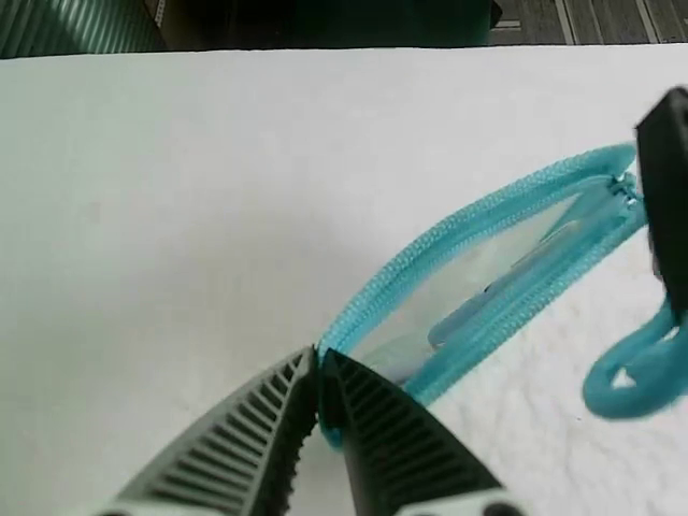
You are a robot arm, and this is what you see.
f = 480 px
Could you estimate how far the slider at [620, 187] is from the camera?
Roughly 14 centimetres

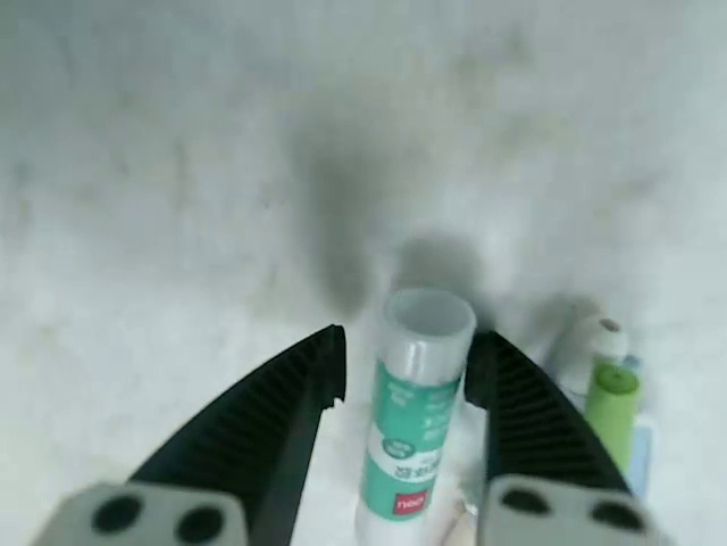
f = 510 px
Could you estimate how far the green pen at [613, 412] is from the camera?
Roughly 11 centimetres

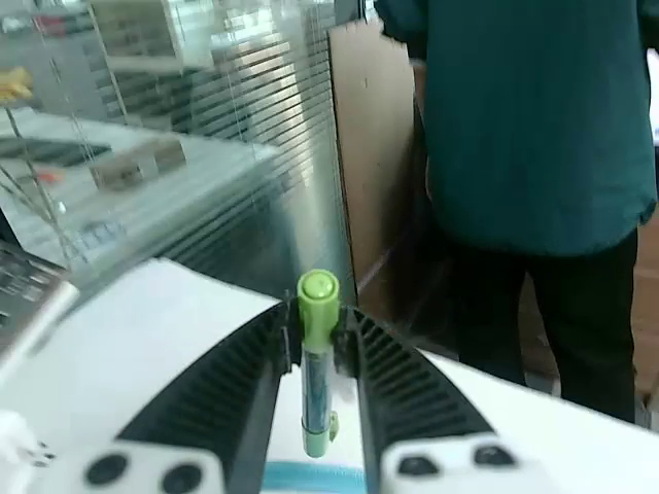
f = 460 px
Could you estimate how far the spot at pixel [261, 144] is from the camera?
Roughly 102 centimetres

